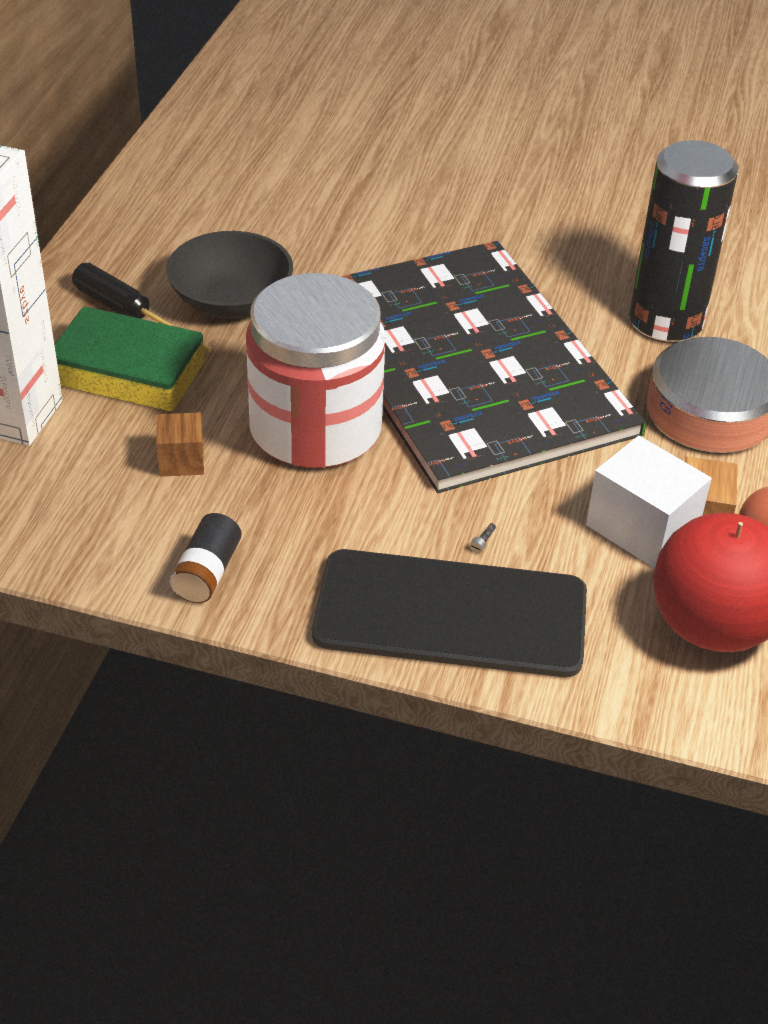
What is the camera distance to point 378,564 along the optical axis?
0.904 metres

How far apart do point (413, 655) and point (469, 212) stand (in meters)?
0.451

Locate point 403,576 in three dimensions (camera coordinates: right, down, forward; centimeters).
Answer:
(1.1, 3.8, 89.7)

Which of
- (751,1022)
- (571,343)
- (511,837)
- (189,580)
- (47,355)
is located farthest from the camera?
(511,837)

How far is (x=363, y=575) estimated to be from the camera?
89.7 centimetres

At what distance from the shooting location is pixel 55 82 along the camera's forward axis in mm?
1539

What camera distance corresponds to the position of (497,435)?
98.2cm

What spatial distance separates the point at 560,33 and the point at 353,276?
0.435m

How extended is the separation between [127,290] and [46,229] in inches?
22.52

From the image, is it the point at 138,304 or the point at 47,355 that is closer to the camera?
the point at 47,355

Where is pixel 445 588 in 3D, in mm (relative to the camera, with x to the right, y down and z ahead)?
(36, 44, 892)

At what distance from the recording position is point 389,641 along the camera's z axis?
2.827 feet

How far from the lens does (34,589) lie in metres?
0.892

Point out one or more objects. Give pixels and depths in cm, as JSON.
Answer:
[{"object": "block", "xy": [645, 498], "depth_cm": 89.5}, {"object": "battery", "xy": [205, 558], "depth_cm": 88.0}]

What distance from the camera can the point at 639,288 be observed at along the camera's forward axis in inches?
41.70

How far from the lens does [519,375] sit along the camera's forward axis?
3.364ft

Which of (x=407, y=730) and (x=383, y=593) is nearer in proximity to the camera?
(x=383, y=593)

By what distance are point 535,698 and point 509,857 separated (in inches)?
41.84
